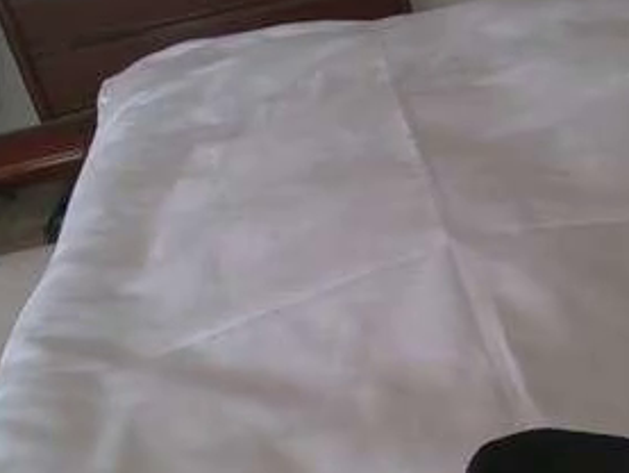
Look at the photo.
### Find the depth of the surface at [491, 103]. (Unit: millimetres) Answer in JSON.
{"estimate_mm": 759}

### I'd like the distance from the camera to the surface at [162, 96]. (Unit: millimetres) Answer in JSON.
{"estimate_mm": 1087}

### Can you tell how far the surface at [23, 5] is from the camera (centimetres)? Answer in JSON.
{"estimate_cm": 267.9}

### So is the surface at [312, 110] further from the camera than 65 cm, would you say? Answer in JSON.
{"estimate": true}

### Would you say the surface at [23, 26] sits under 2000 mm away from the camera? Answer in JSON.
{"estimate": false}

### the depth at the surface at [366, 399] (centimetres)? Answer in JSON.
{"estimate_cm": 41.1}

